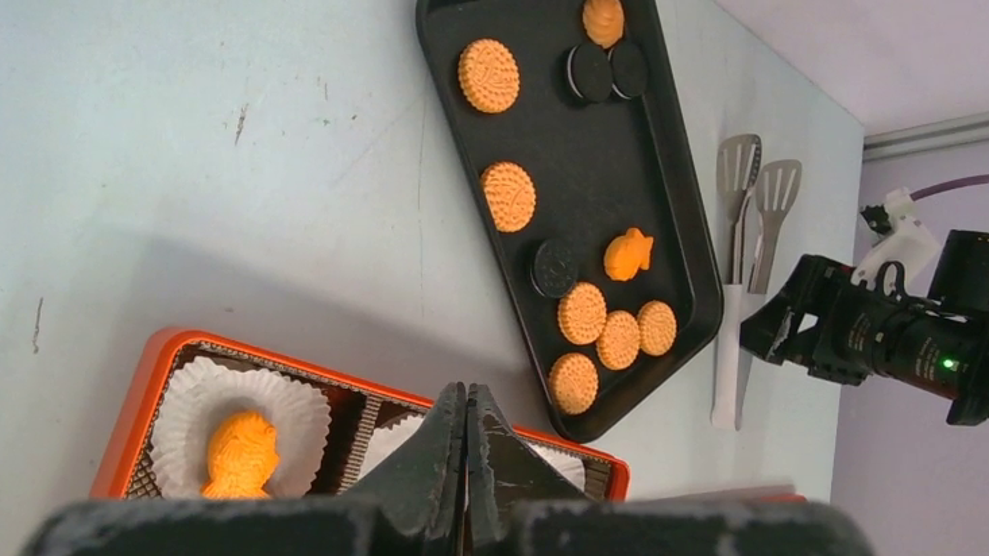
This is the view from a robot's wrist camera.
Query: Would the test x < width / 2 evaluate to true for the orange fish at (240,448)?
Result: yes
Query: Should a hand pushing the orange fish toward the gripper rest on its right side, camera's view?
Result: no
